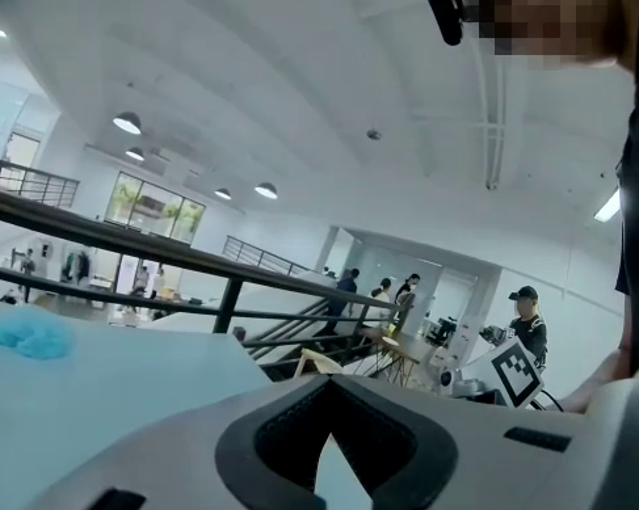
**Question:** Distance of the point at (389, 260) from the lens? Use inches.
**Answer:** about 209.8 in

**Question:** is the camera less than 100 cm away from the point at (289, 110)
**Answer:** nope

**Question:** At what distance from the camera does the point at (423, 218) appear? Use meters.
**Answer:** about 3.269 m

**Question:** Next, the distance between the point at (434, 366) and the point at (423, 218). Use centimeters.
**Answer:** about 311.4 cm

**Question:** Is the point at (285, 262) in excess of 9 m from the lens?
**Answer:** nope

